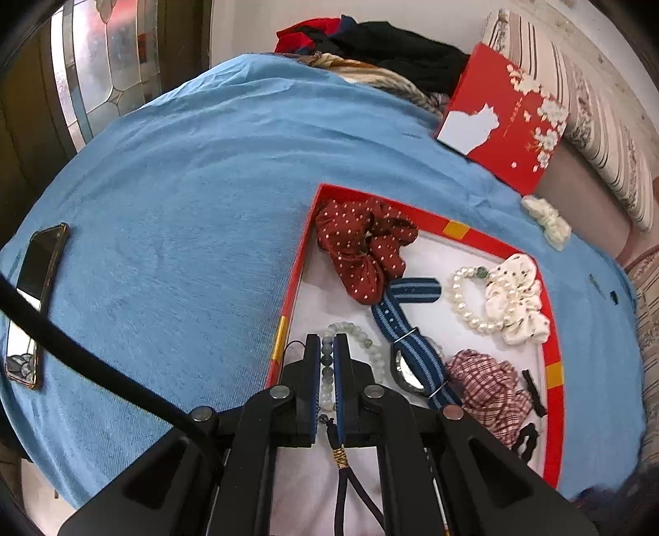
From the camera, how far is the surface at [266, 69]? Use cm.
The surface at [266, 69] sits about 35.3 centimetres away.
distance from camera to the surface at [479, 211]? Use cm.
28.7 centimetres from the camera.
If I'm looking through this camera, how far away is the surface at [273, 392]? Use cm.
7.9 centimetres.
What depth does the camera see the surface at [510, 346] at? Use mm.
The surface at [510, 346] sits about 186 millimetres away.
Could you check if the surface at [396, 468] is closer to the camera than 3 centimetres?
No
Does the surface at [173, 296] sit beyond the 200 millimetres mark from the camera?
No
